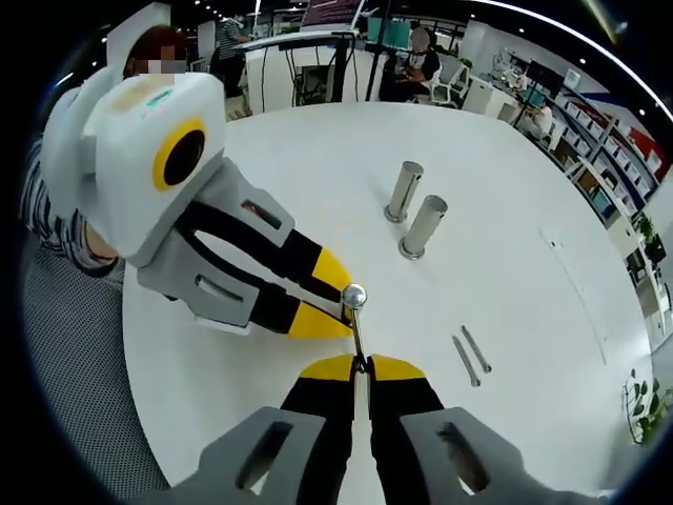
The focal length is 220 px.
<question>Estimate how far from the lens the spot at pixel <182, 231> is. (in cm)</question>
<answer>It's 8.8 cm away.</answer>
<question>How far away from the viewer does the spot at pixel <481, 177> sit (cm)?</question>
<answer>Close to 31.2 cm.</answer>
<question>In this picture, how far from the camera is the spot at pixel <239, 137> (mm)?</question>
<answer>Roughly 299 mm from the viewpoint.</answer>
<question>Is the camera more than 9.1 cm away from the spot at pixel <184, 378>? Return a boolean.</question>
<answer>true</answer>
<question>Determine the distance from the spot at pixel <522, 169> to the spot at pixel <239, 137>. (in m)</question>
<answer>Estimated: 0.602 m.</answer>
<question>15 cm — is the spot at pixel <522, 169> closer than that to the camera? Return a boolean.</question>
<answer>false</answer>
